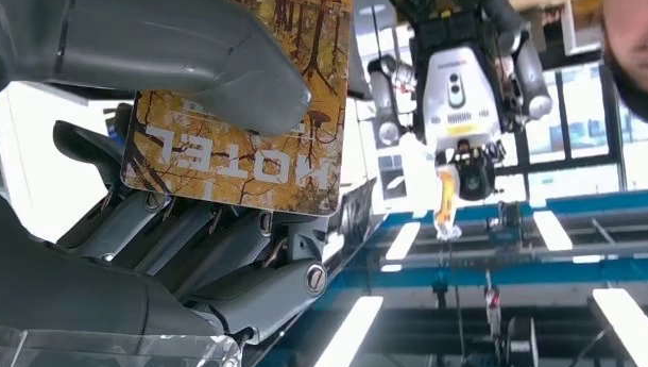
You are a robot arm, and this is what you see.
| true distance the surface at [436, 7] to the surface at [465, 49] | 0.3 m. |
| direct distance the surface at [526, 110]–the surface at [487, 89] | 0.2 m. |
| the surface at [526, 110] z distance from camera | 1.8 m. |
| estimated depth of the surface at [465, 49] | 1.8 m. |
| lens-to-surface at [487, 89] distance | 1.8 m. |
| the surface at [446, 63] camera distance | 1.8 m. |
